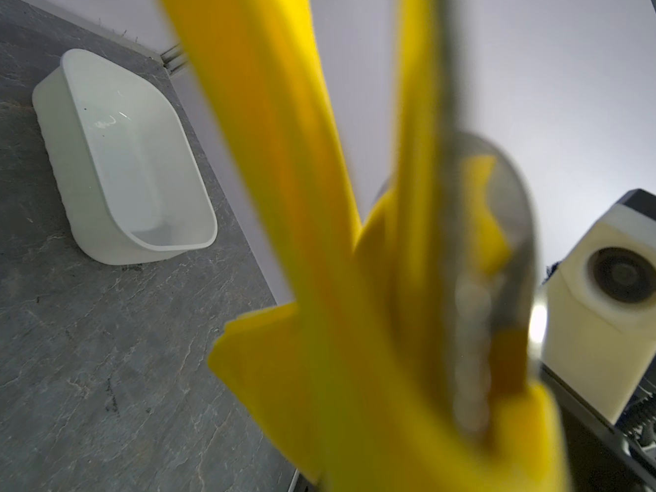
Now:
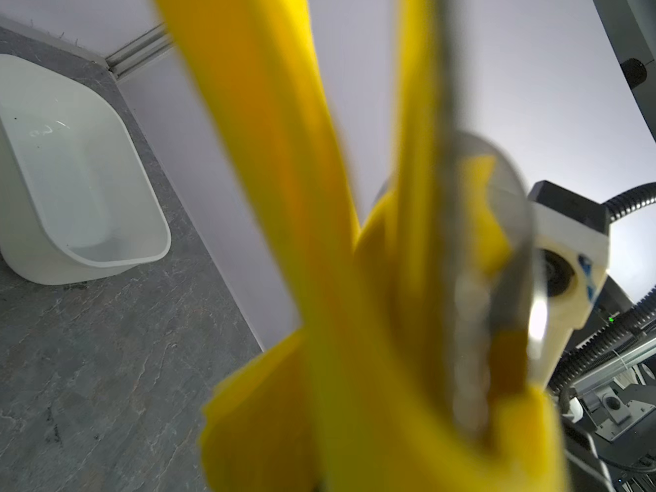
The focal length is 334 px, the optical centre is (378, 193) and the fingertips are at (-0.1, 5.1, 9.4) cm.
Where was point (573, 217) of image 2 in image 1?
out of view
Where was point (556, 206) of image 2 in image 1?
[650, 213]
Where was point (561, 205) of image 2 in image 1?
[655, 213]
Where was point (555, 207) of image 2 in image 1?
[649, 214]
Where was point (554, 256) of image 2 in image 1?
[640, 260]
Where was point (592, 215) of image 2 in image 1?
out of view
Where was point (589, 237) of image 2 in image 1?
out of view
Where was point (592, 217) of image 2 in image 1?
out of view
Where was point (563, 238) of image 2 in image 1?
[651, 243]
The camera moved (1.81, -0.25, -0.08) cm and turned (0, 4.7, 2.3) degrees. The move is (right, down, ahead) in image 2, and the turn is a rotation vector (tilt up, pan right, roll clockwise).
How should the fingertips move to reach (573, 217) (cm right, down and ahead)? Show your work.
In image 1: out of view, so can't triangulate
Depth ≈ 11.7 cm
Right of the camera = (x − centre x) × depth / focal length = (573 − 378) × 11.7 / 334 = 6.8 cm
Down from the camera = (y − centre y) × depth / focal length = (217 − 193) × 11.7 / 334 = 0.8 cm
From the fingertips = (right, down, depth) − fingertips = (6.8, 0.8, 11.7) − (-0.1, 5.1, 9.4) = (6.9, -4.3, 2.3) cm
Would closing now pinch that exact spot? no
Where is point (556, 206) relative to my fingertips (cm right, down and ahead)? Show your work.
In image 1: (650, 213)
Lens distortion: small
Corrected for the turn = (650, 213) rotated by (0, -4.7, -2.3) degrees = (608, 202)
Disparity in x = 608 − 556 = 52 px
Pixels from centre = 608 − 378 = 230 px
Depth = (focal length × move right − pixels from centre × move ahead) / disparity = (334 × 1.81 − 230 × (-0.08)) / 52 = (604.54 − (-18.4)) / 52 = 622.94 / 52 = 12.0 cm
Right of the camera = (x − centre x) × depth / focal length = (556 − 378) × 12.0 / 334 = 6.4 cm
Down from the camera = (y − centre y) × depth / focal length = (206 − 193) × 12.0 / 334 = 0.5 cm
From the fingertips = (right, down, depth) − fingertips = (6.4, 0.5, 12.0) − (-0.1, 5.1, 9.4) = (6.5, -4.6, 2.6) cm
Would closing now pinch that exact spot? no
